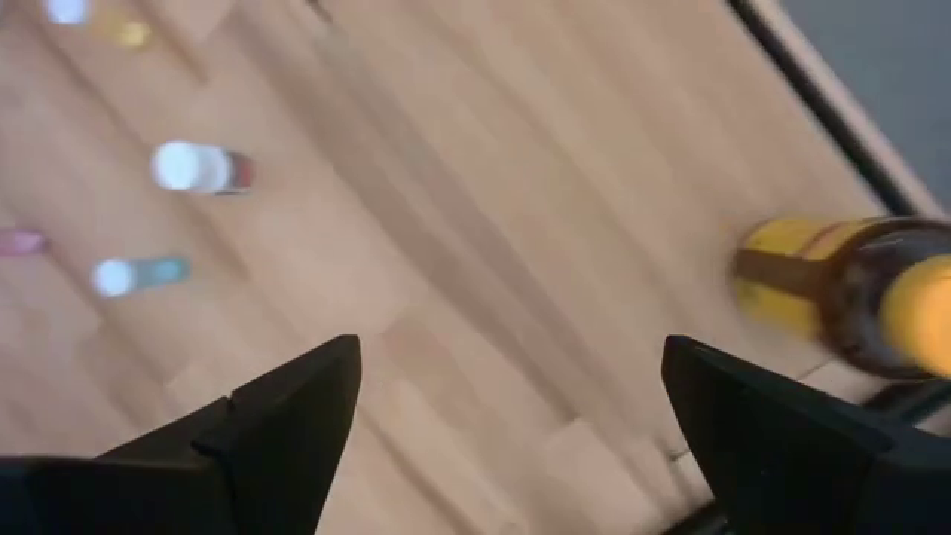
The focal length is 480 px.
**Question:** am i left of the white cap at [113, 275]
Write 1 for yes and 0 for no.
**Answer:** 0

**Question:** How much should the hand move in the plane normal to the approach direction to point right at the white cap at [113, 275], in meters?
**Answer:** 0.270 meters to the left, 0.069 meters down

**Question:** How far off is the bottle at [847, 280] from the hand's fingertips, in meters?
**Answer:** 0.179 meters

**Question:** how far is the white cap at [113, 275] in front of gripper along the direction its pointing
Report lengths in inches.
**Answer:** 9.0 inches

